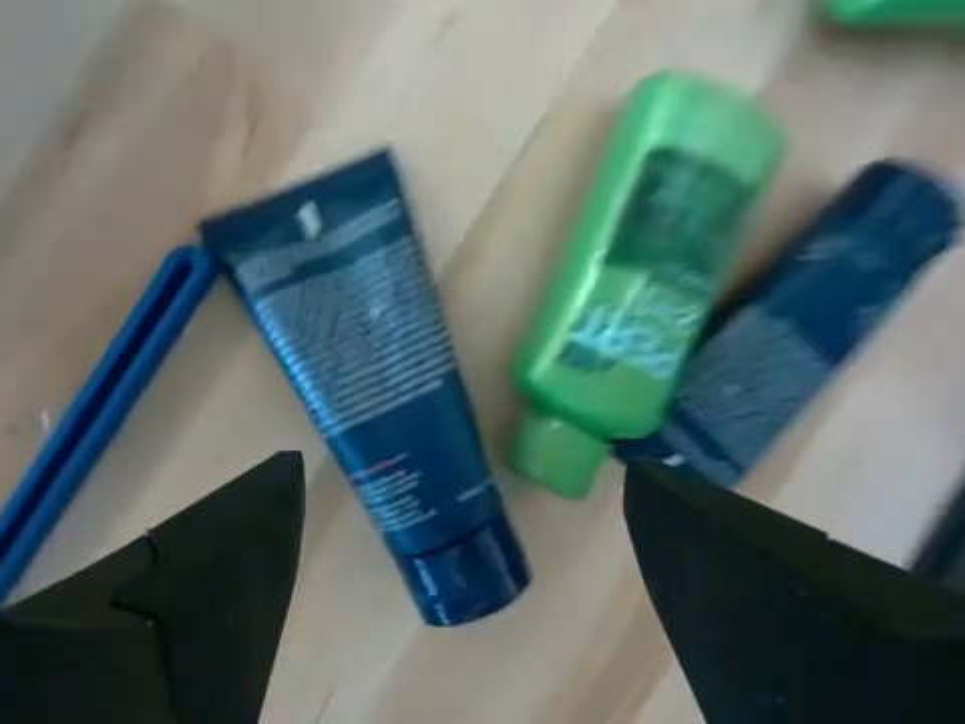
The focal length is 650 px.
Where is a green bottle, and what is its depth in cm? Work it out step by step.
Location: (642, 302)
Edge pixels: (546, 487), (723, 86)
Size in the image = √((723 - 546)² + (487 - 86)²) = 438 px
Physical size ≈ 9.8 cm
Distance from the camera = focal length × physical size / size in the image = 650 × 9.8 / 438 = 14.5 cm
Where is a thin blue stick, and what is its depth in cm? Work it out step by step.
Location: (89, 435)
Edge pixels: (62, 418), (106, 447)
Size in the image = √((106 - 62)² + (447 - 418)²) = 53 px
Physical size ≈ 1.0 cm
Distance from the camera = focal length × physical size / size in the image = 650 × 1.0 / 53 = 12.3 cm
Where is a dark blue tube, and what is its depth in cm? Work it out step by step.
Location: (370, 383)
Edge pixels: (293, 188), (468, 622)
Size in the image = √((468 - 293)² + (622 - 188)²) = 468 px
Physical size ≈ 10.1 cm
Distance from the camera = focal length × physical size / size in the image = 650 × 10.1 / 468 = 14.0 cm
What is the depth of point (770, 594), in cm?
7.0
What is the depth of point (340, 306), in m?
0.136
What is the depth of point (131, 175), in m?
0.137
